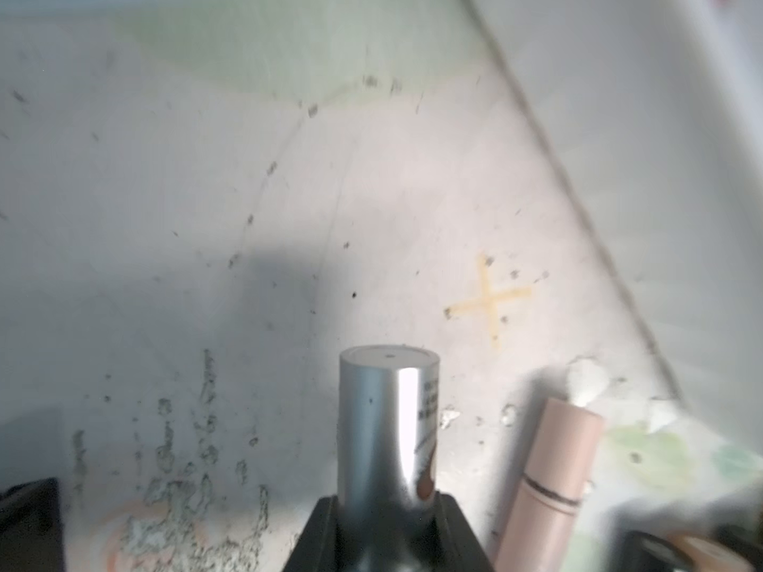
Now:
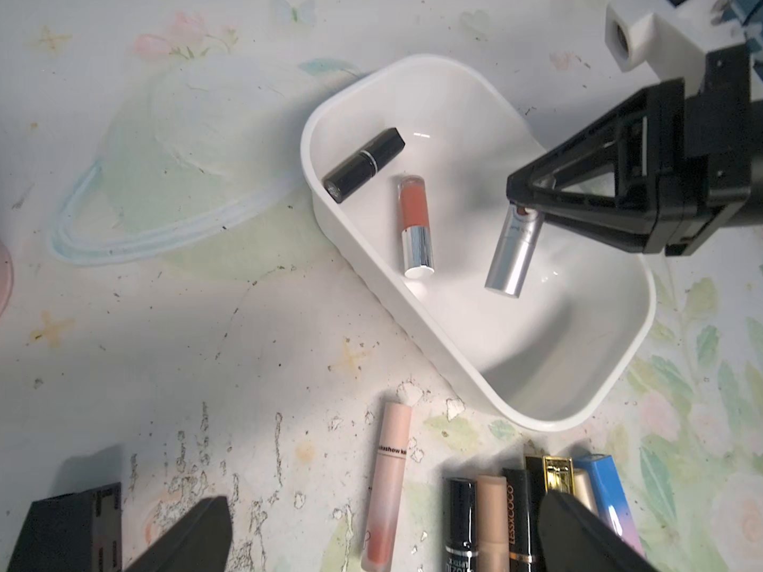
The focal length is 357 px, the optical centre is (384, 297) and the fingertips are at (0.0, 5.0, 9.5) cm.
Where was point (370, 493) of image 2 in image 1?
[497, 544]
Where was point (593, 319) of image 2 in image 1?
out of view
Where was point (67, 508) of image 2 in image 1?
out of view
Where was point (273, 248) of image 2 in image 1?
[356, 32]
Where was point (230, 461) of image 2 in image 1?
[254, 463]
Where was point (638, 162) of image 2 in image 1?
out of view
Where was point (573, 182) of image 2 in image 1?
out of view
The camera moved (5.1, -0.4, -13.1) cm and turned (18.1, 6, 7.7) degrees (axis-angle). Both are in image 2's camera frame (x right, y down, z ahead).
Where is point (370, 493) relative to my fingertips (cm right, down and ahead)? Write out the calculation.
Match in image 1: (497, 544)
Lens distortion: small
Without the rotation = (497, 544) rotated by (-18.1, -6, -7.7) degrees = (537, 726)
Shift in y = 726 - 493 = 233 px
Pixels from centre = 726 - 297 = 429 px
Depth = (focal length * move down - pixels from centre * move ahead) / shift = (357 * (-0.4) - 429 * (-13.1)) / 233 = (-142.8 - (-5619.9)) / 233 = 5477.1 / 233 = 23.5 cm
Right of the camera ≈ -0.9 cm
Down from the camera ≈ 12.0 cm
Offset = (right, down, depth) - fingertips = (-0.9, 12.0, 23.5) - (0.0, 5.0, 9.5) = (-0.9, 7.0, 14.0) cm
Between the fingers? no
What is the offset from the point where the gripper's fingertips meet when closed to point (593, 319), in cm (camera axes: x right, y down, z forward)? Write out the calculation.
Match in image 1: out of view, so can't triangulate
Estimated depth ≈ 29.1 cm
Right of the camera = (x - centre x) * depth / focal length = (593 - 384) * 29.1 / 357 = 17.0 cm
Down from the camera = (y - centre y) * depth / focal length = (319 - 297) * 29.1 / 357 = 1.8 cm
Offset = (right, down, depth) - fingertips = (17.0, 1.8, 29.1) - (0.0, 5.0, 9.5) = (17.0, -3.2, 19.6) cm
Between the fingers? no
